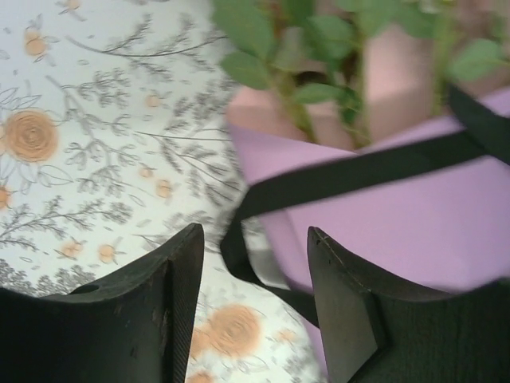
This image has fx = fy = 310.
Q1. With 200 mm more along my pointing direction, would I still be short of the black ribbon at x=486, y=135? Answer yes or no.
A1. no

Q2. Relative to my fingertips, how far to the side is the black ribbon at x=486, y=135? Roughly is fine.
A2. right 163 mm

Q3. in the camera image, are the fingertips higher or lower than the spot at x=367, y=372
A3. higher

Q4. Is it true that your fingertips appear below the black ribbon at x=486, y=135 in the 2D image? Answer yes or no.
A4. yes

